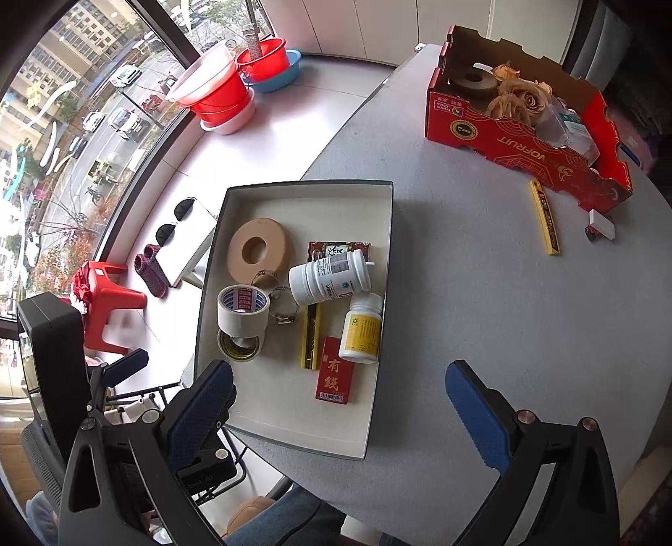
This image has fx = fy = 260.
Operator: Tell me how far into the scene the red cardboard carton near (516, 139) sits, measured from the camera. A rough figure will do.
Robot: The distance from the camera to the red cardboard carton near (516, 139) is 206 mm.
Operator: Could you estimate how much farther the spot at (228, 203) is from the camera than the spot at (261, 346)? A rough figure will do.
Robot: The depth gap between the spot at (261, 346) and the farther spot at (228, 203) is 47 mm.
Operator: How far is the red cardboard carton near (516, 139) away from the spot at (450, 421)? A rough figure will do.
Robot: In the real scene, the red cardboard carton near (516, 139) and the spot at (450, 421) are separated by 322 mm, point to point.
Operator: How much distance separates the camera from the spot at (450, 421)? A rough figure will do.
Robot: As far as I can tell, the spot at (450, 421) is 231 mm from the camera.
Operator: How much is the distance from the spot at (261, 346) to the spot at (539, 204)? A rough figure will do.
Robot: The actual distance between the spot at (261, 346) and the spot at (539, 204) is close to 368 mm.
